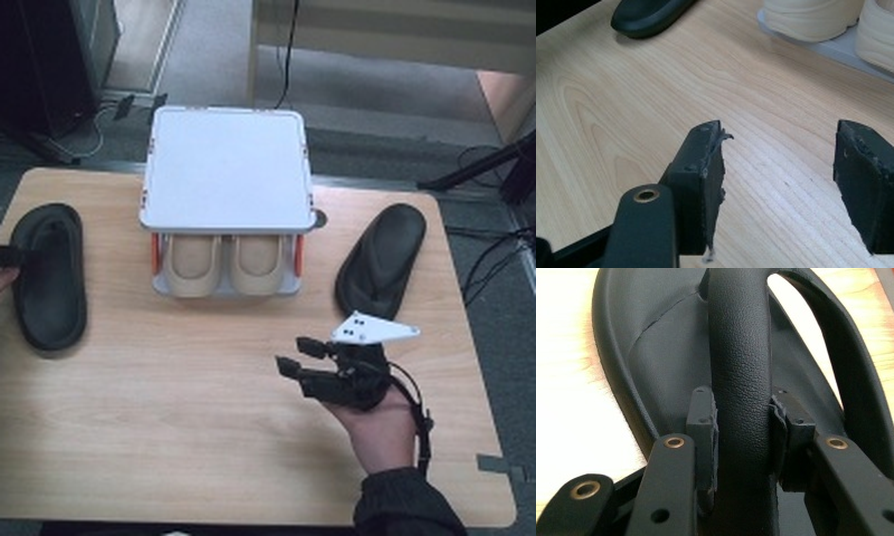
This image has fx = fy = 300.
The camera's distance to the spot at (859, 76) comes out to 247 mm.
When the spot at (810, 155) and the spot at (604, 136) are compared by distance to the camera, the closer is the spot at (810, 155).
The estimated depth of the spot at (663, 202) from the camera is 70 mm.
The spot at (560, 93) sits 367 mm from the camera.
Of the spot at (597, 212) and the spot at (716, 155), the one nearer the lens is the spot at (716, 155).
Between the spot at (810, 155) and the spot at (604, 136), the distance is 192 mm.
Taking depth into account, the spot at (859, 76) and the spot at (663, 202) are 234 mm apart.
